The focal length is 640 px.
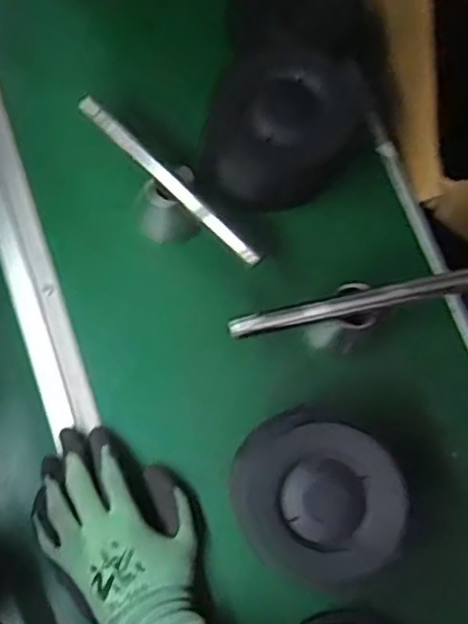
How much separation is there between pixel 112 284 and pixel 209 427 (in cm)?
15.5

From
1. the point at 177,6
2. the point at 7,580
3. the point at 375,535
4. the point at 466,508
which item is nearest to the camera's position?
the point at 375,535

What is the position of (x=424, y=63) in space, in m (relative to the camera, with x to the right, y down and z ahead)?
(0.172, -0.229, 0.648)

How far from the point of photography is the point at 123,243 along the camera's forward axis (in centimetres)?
57.9

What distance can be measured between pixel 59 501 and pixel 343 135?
39.3 cm

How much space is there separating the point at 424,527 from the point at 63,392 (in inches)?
12.72

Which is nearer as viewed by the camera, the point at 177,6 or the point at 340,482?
the point at 340,482

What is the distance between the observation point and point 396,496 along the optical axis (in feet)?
1.529

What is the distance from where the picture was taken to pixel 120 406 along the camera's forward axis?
54.7 cm

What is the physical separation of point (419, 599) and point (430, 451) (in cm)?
12.2

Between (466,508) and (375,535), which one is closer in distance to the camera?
(375,535)

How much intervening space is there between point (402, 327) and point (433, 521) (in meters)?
0.169

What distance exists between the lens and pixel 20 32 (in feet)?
2.017

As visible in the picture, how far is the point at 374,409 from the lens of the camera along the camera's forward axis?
589mm

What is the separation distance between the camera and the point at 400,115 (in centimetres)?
66.5

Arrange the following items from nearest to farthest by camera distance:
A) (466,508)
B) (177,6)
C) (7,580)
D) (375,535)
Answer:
(375,535), (7,580), (466,508), (177,6)

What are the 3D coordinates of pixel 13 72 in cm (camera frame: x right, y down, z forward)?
(-21.2, -22.8, 60.5)

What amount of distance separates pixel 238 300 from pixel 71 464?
0.215 metres

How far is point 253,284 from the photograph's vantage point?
1.961 feet

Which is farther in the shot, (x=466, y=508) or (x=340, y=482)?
(x=466, y=508)

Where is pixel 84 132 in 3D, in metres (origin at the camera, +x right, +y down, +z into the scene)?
(-0.139, -0.164, 0.588)

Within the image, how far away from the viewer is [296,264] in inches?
23.56

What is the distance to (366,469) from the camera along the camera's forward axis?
469mm
